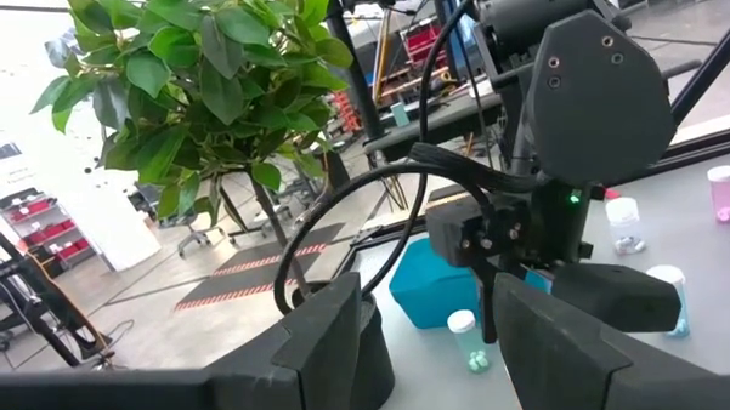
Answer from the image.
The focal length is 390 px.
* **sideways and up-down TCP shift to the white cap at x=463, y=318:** right 0.06 m; down 0.16 m
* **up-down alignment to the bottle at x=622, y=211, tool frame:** down 0.09 m
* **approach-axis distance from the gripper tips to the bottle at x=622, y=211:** 0.33 m
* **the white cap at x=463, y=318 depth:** 0.38 m
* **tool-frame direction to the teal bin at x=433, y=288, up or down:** down
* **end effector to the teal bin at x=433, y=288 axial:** 0.31 m
